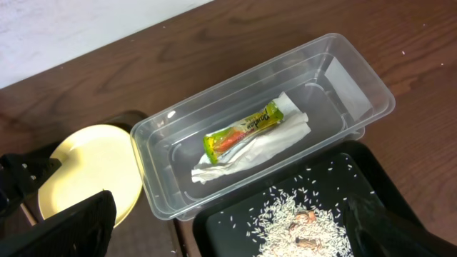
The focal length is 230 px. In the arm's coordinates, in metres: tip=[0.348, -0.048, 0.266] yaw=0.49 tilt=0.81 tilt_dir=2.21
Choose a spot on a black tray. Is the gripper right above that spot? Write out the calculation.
Black tray: at (223, 240)
Spot straight below the gripper: (253, 216)
Error right in the image ≈ -0.045 m
Error up in the image ≈ -0.033 m
Image right, in the arm's axes = (cos(yaw), sin(yaw)) = (cos(0.49), sin(0.49)) = (0.882, 0.471)
Image up, in the arm's axes = (-sin(yaw), cos(yaw)) = (-0.471, 0.882)
Move = error right × image right + error up × image up = -0.045 × (0.882, 0.471) + (-0.033) × (-0.471, 0.882) = (-0.024, -0.050) m
Goal = tip + move = (0.348, -0.048) + (-0.024, -0.050) = (0.324, -0.098) m
Distance to move = √((-0.024)² + (-0.050)²) = 0.055 m
Lined up (within 0.02 m)? 0.055 ≥ 0.02, so no
